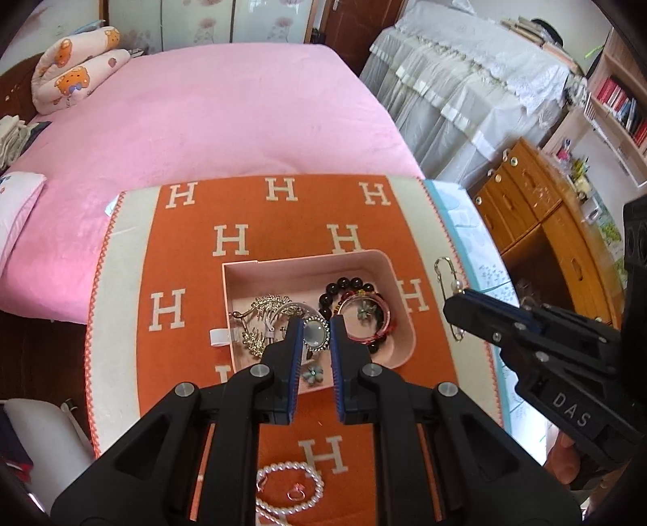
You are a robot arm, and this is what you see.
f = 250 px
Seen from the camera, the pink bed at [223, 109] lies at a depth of 67.7cm.
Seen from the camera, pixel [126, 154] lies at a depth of 51.5cm.
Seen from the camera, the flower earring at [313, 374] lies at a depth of 23.1cm.
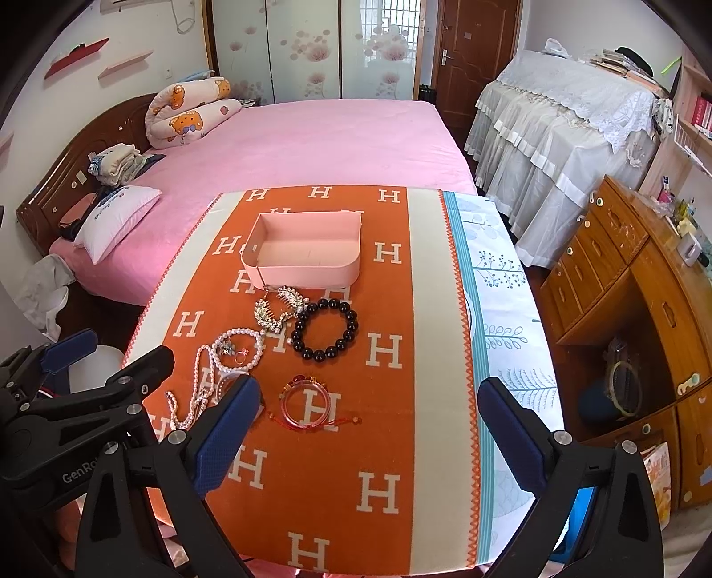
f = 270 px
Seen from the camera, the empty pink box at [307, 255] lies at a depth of 42.4cm.
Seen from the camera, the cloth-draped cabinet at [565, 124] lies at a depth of 82.1cm.
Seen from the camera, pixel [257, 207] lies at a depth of 51.7cm.
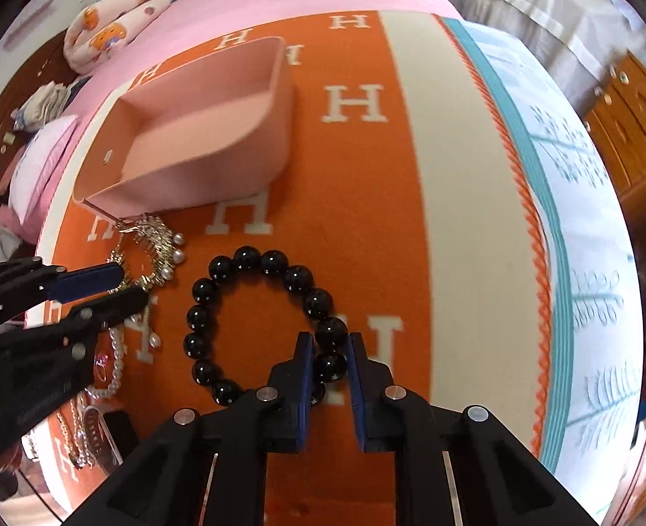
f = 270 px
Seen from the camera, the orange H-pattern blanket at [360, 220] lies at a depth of 14.4cm.
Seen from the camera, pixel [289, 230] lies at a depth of 14.8cm.
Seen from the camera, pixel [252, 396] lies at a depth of 7.4cm.
